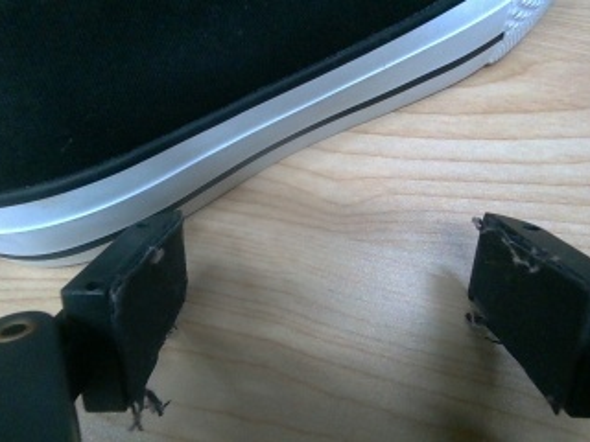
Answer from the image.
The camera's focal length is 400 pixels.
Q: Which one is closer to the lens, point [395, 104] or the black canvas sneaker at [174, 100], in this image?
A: the black canvas sneaker at [174, 100]
